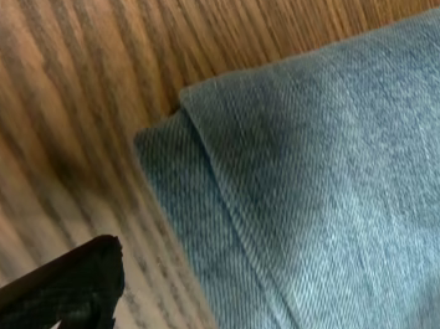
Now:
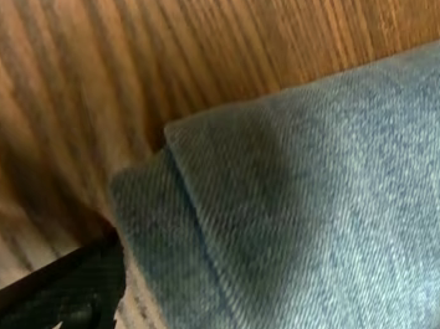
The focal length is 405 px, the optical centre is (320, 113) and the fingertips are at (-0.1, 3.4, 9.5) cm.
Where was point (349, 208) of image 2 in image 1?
[345, 155]
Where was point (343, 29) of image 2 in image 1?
[338, 3]
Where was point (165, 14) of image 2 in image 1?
out of view
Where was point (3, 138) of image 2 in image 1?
[36, 108]
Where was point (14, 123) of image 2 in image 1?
[45, 94]
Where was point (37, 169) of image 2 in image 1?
[67, 136]
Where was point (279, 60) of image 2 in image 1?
[279, 32]
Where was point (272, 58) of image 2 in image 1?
[273, 31]
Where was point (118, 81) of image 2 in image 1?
[135, 54]
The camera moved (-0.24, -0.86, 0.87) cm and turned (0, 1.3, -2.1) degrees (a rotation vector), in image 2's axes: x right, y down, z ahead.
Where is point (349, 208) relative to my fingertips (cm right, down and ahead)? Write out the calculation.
In image 1: (345, 155)
Lens distortion: small
Corrected for the turn = (345, 155) rotated by (0, -1.3, 2.1) degrees = (334, 156)
Parallax in y = 156 − 208 = -52 px
Pixels from centre = 156 − 113 = 43 px
Depth = (focal length × move down − pixels from centre × move ahead) ÷ parallax = (405 × (-0.86) − 43 × 0.87) ÷ (-52) = (-348.3 − 37.41) ÷ (-52) = -385.71 ÷ (-52) = 7.4 cm
Right of the camera = (x − centre x) × depth ÷ focal length = (349 − 320) × 7.4 ÷ 405 = 0.5 cm
Down from the camera = (y − centre y) × depth ÷ focal length = (208 − 113) × 7.4 ÷ 405 = 1.7 cm
From the fingertips = (right, down, depth) − fingertips = (0.5, 1.7, 7.4) − (-0.1, 3.4, 9.5) = (0.6, -1.7, -2.1) cm
Between the fingers? no
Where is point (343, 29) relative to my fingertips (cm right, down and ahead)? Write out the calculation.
In image 1: (338, 3)
Lens distortion: small
Corrected for the turn = (338, 3) rotated by (0, -1.3, 2.1) degrees = (333, 4)
Parallax in y = 4 − 29 = -25 px
Pixels from centre = 4 − 113 = -109 px
Depth = (focal length × move down − pixels from centre × move ahead) ÷ parallax = (405 × (-0.86) − (-109) × 0.87) ÷ (-25) = (-348.3 − (-94.83)) ÷ (-25) = -253.47 ÷ (-25) = 10.1 cm
Right of the camera = (x − centre x) × depth ÷ focal length = (343 − 320) × 10.1 ÷ 405 = 0.6 cm
Down from the camera = (y − centre y) × depth ÷ focal length = (29 − 113) × 10.1 ÷ 405 = -2.1 cm
From the fingertips = (right, down, depth) − fingertips = (0.6, -2.1, 10.1) − (-0.1, 3.4, 9.5) = (0.7, -5.5, 0.6) cm
Between the fingers? no
